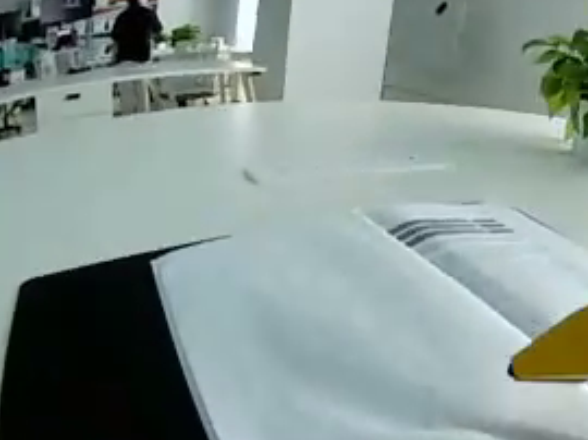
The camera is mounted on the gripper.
In this image, which is closer: the surface at [338, 68] or the surface at [105, 229]?

surface at [105, 229]

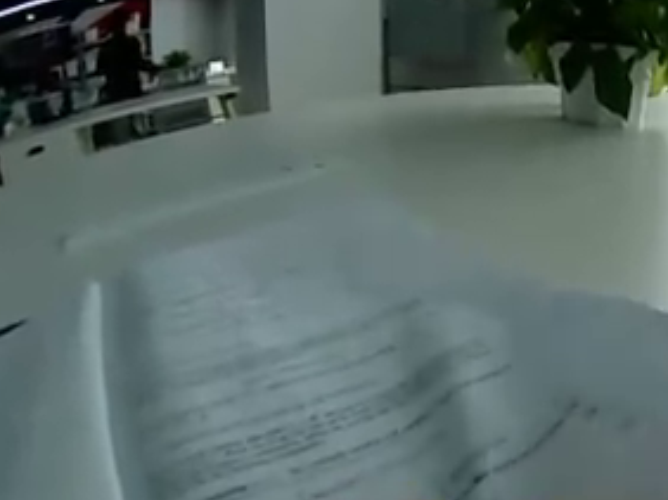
In this image, which is closer: the surface at [174, 399] or the surface at [600, 491]?

surface at [600, 491]

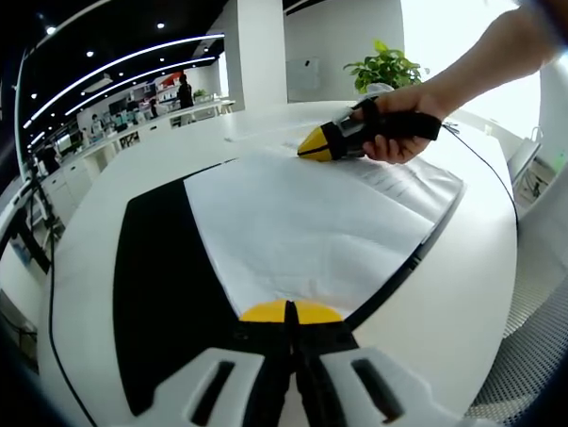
In this image, which is closer: the surface at [266, 153] or the surface at [176, 71]?

surface at [266, 153]

